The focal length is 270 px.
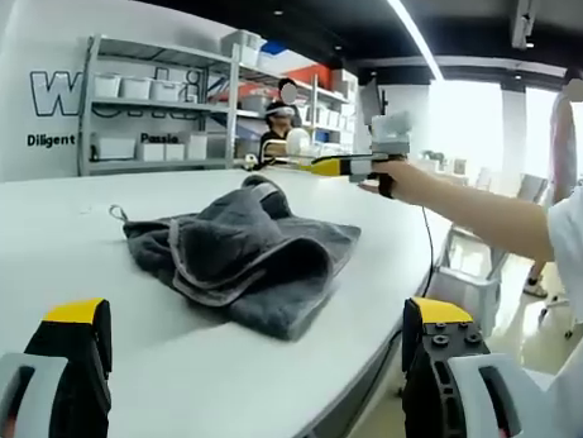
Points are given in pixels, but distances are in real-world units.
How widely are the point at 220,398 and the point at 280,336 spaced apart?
0.086 meters

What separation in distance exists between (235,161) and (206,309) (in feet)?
9.428

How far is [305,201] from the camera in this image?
30.75 inches

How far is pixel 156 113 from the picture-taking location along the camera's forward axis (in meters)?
2.573

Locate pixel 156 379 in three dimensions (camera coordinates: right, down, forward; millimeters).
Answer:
(-90, 119, 149)

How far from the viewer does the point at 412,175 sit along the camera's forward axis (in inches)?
15.54

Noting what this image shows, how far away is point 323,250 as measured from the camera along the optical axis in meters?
0.314

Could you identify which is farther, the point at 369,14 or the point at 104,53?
the point at 369,14

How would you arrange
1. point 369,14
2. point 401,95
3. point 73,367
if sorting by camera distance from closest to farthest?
point 73,367
point 369,14
point 401,95

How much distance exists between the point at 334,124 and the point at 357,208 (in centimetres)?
410.3

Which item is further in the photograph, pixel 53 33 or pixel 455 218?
pixel 53 33

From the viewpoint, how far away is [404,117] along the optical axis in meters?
0.396

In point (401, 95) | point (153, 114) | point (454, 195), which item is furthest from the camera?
point (401, 95)

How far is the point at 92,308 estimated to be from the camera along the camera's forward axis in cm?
8.3

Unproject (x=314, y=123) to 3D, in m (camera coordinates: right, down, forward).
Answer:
(0.374, -1.453, 3.941)

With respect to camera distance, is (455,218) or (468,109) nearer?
(455,218)

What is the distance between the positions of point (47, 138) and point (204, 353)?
2.825 metres

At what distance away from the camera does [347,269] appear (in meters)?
0.372

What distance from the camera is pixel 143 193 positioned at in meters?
0.710

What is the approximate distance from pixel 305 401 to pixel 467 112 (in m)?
6.116

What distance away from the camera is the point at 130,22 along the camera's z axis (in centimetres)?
194.6

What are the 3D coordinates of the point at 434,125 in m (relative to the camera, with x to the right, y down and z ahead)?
(3.154, -1.864, 4.952)

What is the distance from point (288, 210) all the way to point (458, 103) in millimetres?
5847
